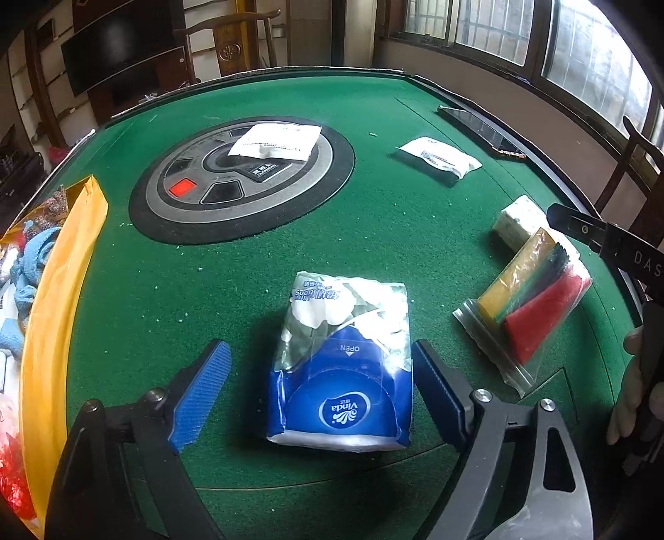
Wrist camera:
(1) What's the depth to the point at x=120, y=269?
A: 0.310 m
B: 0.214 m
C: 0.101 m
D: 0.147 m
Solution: D
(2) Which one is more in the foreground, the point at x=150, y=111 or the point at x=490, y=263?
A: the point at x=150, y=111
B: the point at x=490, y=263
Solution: B
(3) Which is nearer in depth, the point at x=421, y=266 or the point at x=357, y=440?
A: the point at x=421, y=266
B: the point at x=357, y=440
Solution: B
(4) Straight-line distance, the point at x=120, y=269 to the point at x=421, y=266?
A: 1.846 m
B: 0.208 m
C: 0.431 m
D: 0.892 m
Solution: B
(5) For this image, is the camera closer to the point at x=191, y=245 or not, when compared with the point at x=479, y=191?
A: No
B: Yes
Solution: B
